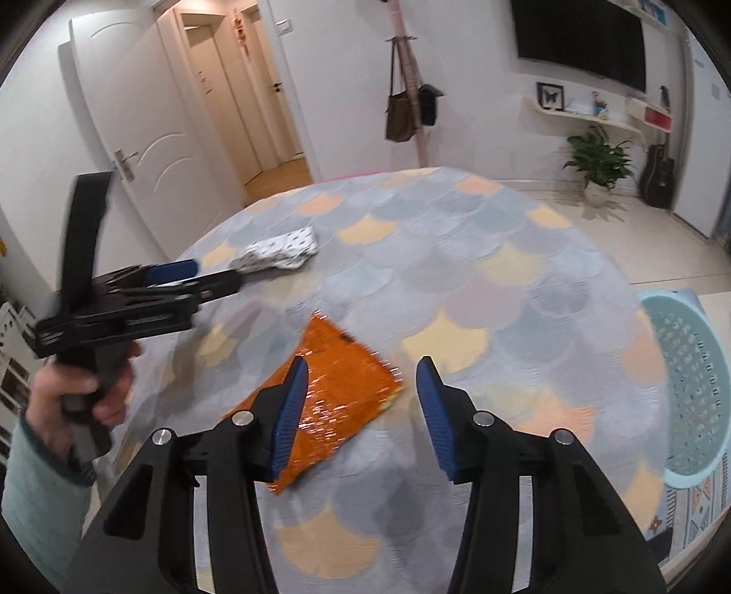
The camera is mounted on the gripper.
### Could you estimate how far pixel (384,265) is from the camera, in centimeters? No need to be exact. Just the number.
24

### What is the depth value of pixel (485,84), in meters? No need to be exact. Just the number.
1.13

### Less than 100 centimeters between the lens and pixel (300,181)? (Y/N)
N

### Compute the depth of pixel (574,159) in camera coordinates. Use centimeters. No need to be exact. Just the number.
127

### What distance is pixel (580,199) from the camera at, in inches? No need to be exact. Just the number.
55

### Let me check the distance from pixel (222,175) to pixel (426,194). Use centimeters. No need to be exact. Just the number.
214

